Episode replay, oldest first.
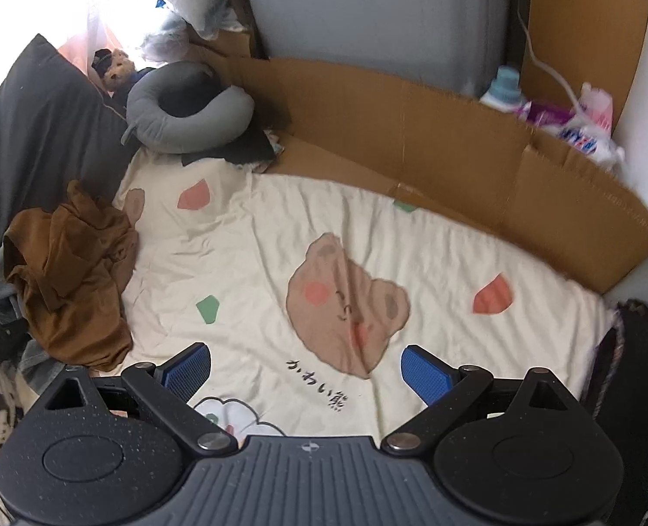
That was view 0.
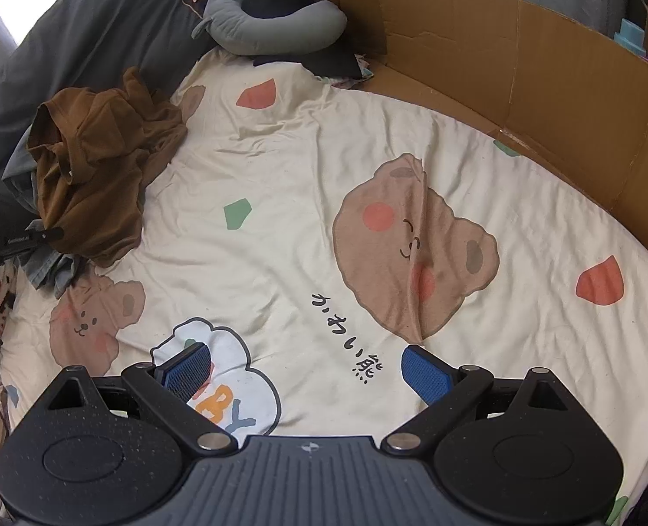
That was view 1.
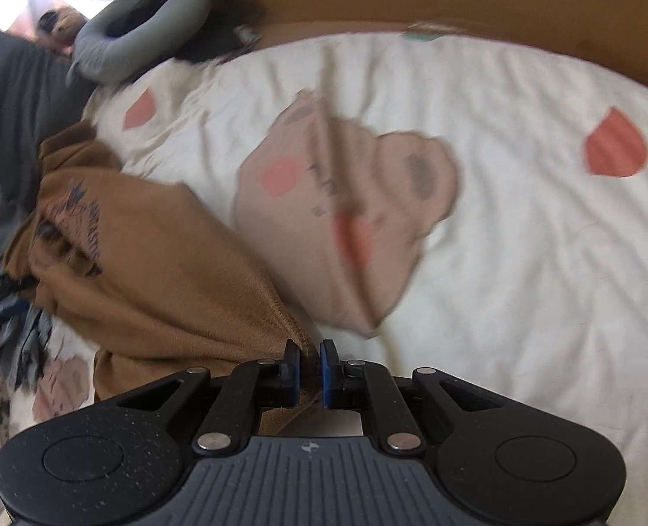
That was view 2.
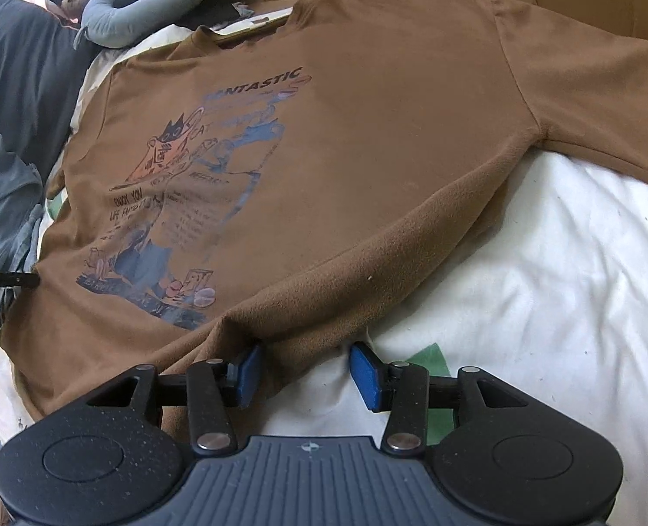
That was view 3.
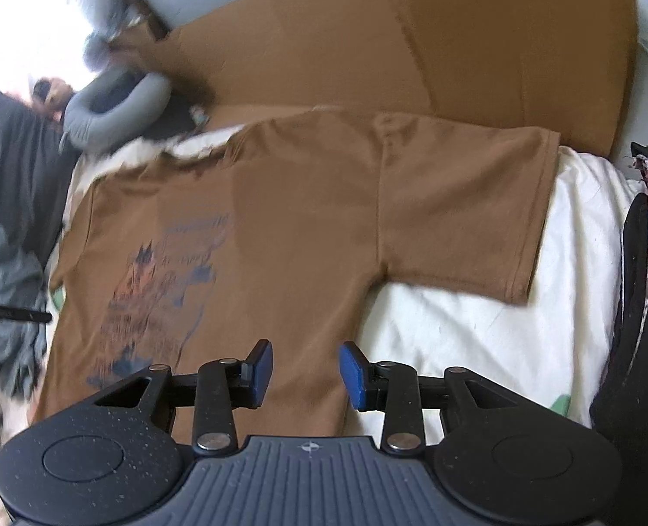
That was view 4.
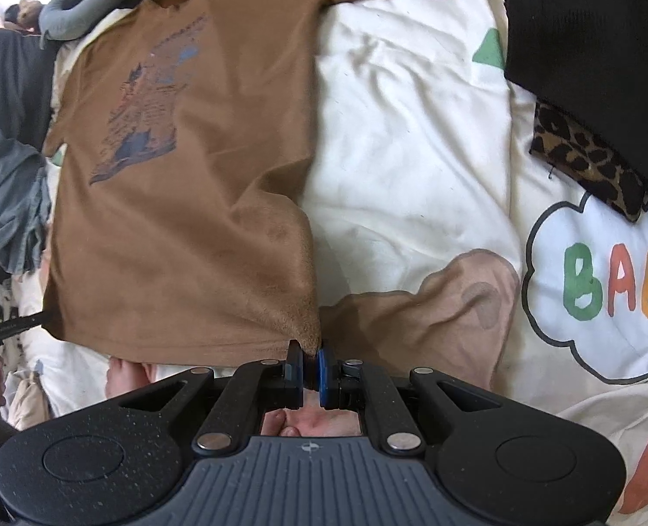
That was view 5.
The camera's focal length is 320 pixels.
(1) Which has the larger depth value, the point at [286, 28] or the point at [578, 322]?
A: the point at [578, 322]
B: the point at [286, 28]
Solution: B: the point at [286, 28]
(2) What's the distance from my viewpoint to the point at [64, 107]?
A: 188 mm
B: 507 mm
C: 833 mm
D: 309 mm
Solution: B: 507 mm
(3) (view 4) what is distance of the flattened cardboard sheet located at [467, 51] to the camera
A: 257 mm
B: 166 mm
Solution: A: 257 mm
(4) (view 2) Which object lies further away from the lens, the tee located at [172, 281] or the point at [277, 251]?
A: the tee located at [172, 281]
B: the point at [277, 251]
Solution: B: the point at [277, 251]
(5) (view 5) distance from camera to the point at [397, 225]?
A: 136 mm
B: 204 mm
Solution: B: 204 mm
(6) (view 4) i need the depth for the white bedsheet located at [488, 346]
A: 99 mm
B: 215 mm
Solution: B: 215 mm
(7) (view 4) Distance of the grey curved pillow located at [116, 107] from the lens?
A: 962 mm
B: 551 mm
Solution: B: 551 mm
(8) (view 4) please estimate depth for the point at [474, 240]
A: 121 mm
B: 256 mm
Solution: B: 256 mm
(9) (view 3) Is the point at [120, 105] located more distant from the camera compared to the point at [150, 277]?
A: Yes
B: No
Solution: A: Yes
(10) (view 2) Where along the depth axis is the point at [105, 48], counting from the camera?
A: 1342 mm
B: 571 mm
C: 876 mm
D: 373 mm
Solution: D: 373 mm
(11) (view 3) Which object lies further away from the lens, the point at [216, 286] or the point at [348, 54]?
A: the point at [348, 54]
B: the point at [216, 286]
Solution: A: the point at [348, 54]
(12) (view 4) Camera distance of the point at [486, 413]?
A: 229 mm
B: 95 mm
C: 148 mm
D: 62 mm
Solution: D: 62 mm
